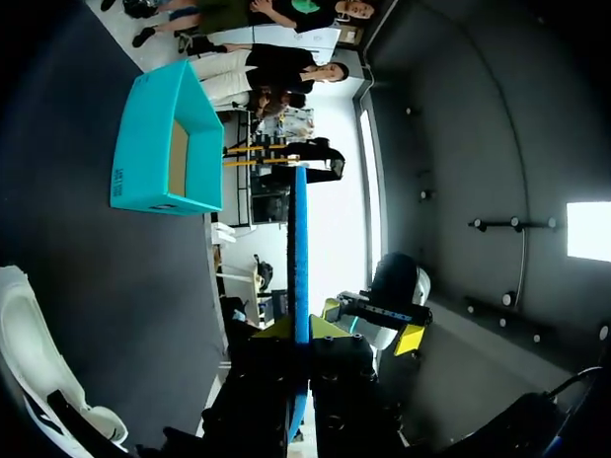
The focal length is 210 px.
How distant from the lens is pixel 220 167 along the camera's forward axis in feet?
2.050

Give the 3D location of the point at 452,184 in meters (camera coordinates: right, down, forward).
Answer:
(1.914, -0.602, 2.184)

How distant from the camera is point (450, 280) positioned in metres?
2.283

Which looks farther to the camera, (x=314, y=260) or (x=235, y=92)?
(x=314, y=260)

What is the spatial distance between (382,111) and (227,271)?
3602mm

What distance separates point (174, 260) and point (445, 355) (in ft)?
11.216

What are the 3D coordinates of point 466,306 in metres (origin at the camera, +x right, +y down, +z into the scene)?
(1.943, 0.909, 1.826)

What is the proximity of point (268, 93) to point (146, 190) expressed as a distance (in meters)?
2.078

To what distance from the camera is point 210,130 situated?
61.0 cm

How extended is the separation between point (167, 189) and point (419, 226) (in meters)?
3.392

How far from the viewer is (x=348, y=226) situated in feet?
10.521

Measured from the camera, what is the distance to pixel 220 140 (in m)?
0.620

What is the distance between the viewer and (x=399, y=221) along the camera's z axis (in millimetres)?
2996

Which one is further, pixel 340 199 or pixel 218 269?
pixel 340 199

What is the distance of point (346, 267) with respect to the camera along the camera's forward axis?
10.498ft

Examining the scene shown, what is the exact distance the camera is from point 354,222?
3.222 meters

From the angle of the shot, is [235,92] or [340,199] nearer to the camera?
[235,92]
